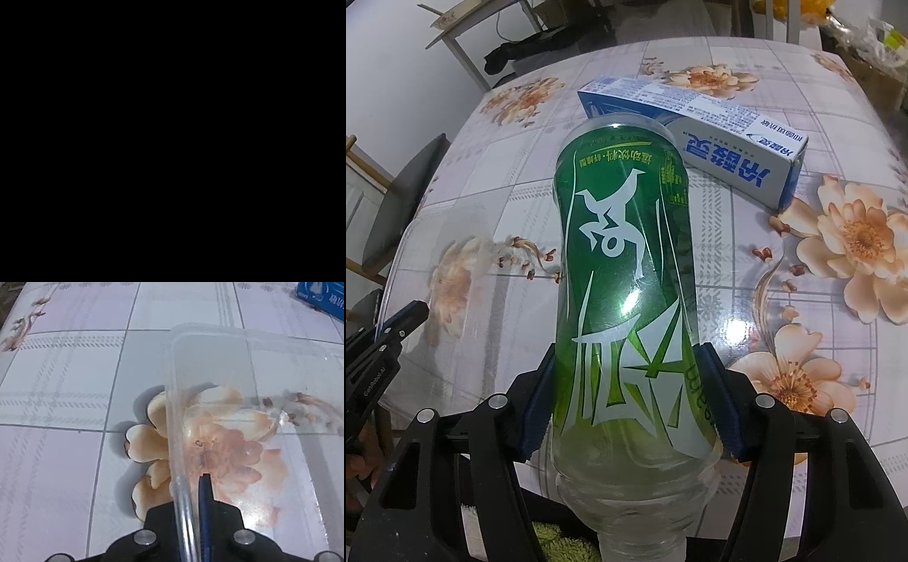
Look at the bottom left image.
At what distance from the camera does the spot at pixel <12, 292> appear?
1.157 m.

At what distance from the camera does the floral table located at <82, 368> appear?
0.198 m.

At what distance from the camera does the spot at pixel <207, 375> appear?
0.189 m.

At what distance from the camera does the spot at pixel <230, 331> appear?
0.211 m.

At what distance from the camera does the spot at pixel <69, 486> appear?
0.149 m.

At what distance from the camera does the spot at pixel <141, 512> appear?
0.141 m.

